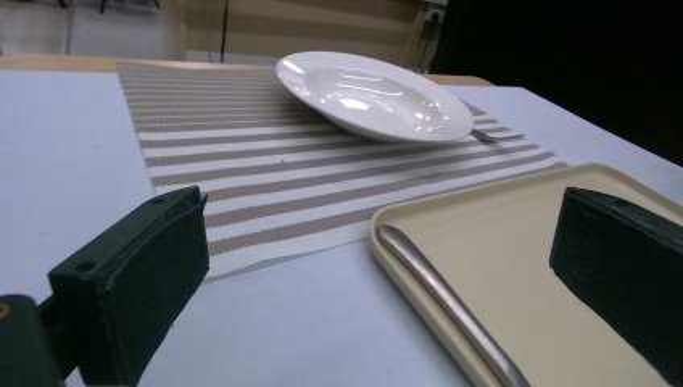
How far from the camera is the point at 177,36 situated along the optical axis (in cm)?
140.0

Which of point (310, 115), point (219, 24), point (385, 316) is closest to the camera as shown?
point (385, 316)

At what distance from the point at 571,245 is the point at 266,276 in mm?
145

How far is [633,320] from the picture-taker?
2.86 inches

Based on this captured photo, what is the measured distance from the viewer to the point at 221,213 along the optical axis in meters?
0.218

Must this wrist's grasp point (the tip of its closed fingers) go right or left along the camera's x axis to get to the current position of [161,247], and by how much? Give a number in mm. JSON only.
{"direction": "left", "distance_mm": 46}

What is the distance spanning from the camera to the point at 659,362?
6.8 cm

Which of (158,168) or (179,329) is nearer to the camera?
(179,329)

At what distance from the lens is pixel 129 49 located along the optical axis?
212.3 cm

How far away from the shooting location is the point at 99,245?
0.206 feet

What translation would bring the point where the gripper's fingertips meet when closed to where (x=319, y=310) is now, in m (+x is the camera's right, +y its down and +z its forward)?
(-0.021, 0.058, 0.069)

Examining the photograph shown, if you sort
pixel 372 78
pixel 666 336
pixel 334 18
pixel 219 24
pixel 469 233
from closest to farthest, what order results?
pixel 666 336 < pixel 469 233 < pixel 372 78 < pixel 219 24 < pixel 334 18

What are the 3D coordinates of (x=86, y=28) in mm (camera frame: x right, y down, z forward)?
(-1649, -1069, 2240)

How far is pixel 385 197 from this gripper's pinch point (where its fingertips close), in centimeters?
16.7

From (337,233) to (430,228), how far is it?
2.81 inches

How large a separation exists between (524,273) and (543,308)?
0.028 metres

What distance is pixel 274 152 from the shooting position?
11.41 inches

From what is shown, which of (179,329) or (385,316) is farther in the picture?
(385,316)

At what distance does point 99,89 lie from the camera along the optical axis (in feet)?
0.999

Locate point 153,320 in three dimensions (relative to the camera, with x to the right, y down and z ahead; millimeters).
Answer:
(-37, 25, 68)

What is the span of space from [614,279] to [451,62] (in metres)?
1.754

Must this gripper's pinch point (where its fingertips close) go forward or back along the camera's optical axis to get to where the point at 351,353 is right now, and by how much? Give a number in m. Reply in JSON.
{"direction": "forward", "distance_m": 0.054}

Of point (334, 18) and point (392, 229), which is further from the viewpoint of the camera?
point (334, 18)

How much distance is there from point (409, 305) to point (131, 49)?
253.4cm

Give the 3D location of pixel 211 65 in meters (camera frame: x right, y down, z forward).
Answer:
(-0.176, -0.174, 0.474)

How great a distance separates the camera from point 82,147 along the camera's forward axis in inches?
9.34

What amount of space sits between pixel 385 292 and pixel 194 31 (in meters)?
1.469
